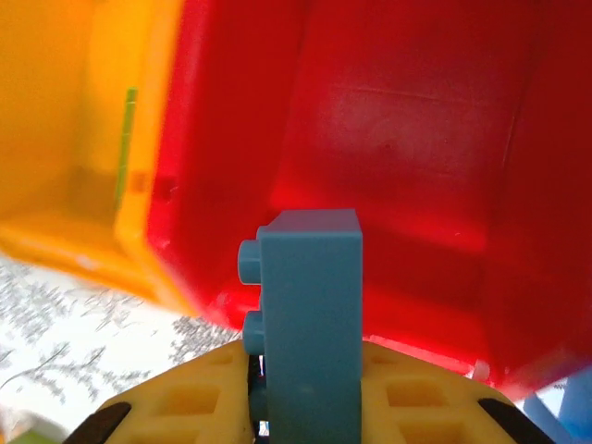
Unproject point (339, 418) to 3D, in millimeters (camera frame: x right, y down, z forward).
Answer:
(8, 39, 71)

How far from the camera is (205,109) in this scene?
10.9 cm

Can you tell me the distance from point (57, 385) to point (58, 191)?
0.387 ft

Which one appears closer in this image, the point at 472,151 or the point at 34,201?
the point at 472,151

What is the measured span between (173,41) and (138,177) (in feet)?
0.132

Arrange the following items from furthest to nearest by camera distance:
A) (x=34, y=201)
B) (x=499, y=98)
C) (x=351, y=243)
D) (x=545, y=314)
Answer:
(x=34, y=201) > (x=499, y=98) > (x=545, y=314) > (x=351, y=243)

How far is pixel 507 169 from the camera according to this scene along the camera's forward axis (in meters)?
0.144

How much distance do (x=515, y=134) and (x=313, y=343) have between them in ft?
0.417

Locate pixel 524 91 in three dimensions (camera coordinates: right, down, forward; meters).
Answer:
(0.091, -0.053, 0.145)

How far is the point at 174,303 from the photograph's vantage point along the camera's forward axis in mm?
146

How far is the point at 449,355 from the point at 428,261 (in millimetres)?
45

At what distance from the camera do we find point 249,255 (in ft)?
0.242

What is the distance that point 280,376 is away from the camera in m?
0.071

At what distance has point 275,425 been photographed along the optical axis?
2.85 inches

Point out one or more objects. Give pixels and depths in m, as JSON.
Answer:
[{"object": "blue brick", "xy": [310, 296], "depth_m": 0.067}, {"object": "red bin", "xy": [398, 120], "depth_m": 0.160}]

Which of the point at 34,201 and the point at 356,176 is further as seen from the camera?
the point at 34,201

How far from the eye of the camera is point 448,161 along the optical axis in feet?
0.508

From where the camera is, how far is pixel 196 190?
112 mm
